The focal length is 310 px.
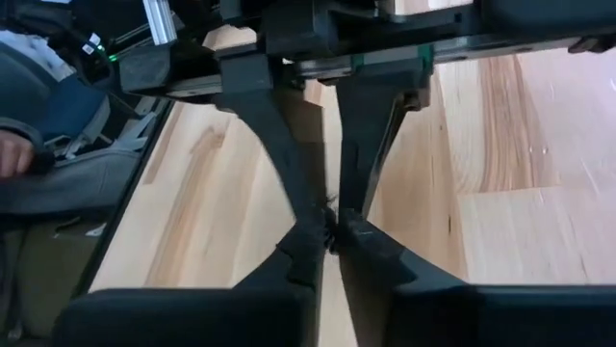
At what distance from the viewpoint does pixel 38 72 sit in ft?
5.931

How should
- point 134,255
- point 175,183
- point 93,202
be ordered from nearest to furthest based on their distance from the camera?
point 134,255, point 175,183, point 93,202

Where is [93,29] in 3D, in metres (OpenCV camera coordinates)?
(-0.348, -0.236, 0.509)

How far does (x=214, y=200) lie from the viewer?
239 mm

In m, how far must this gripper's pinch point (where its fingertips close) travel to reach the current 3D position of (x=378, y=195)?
0.076

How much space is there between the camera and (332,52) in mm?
112

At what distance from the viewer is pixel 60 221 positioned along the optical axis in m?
0.650

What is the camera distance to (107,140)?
192.4 cm

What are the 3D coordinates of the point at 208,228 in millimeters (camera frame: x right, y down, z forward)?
(-70, 40, 225)

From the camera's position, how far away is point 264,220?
0.207 m

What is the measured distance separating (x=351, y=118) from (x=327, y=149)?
0.100m

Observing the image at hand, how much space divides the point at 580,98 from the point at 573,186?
0.051 metres

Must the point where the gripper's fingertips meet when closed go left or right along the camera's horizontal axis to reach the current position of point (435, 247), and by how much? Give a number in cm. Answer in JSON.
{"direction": "right", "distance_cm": 5.2}

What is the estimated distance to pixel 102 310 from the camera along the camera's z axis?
0.036 meters

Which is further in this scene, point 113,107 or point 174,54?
point 113,107

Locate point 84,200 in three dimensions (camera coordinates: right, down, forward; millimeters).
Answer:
(-453, 54, 635)

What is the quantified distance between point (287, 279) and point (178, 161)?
0.256 metres

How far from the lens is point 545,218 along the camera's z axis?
136 millimetres

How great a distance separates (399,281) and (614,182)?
0.135 metres

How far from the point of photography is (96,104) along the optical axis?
1723mm

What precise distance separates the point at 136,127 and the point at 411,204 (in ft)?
7.918

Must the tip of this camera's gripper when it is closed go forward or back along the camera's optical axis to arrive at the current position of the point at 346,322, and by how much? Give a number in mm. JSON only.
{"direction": "forward", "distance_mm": 41}

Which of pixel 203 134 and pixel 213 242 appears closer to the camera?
pixel 213 242

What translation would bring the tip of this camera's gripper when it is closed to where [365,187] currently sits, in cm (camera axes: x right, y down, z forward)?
(1.2, -1.3, 1.1)

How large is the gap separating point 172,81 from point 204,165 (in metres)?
0.145

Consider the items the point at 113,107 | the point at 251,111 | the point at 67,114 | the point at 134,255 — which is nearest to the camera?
the point at 251,111

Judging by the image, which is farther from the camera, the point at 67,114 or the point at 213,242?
the point at 67,114
